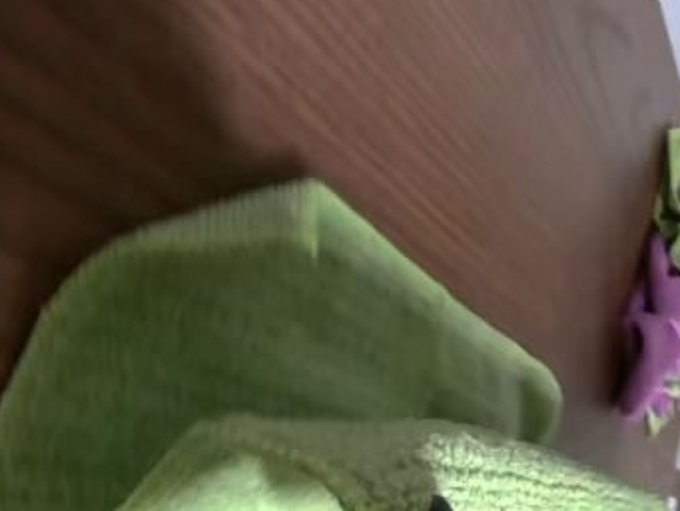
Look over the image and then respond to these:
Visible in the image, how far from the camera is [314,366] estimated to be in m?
0.20

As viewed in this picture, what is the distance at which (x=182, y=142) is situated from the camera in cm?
16.3

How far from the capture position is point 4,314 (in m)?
0.13

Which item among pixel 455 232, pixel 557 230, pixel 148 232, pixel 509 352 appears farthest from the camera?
pixel 557 230

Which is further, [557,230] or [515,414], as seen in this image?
[557,230]

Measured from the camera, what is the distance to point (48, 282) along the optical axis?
0.459ft

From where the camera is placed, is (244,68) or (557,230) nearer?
(244,68)

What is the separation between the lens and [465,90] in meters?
0.27

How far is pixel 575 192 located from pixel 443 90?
173mm

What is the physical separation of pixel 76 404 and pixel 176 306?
1.25 inches

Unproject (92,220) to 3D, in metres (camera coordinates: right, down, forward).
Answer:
(-0.054, -0.007, 0.147)

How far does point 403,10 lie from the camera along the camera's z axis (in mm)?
229

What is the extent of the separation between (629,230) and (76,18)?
0.46m

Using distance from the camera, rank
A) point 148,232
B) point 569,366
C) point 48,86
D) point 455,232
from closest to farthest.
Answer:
1. point 48,86
2. point 148,232
3. point 455,232
4. point 569,366

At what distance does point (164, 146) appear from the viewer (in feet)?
0.52

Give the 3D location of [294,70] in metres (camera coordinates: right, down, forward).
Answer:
(-0.013, -0.052, 0.190)

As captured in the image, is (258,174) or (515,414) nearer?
(258,174)

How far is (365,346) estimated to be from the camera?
22.6 centimetres

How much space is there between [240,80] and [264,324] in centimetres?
6.6

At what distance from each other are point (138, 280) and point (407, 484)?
0.09 metres

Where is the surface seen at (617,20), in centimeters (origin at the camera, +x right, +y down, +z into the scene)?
(17.9, -15.1, 41.2)

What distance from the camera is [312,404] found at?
8.02 inches

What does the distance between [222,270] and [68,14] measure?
67mm
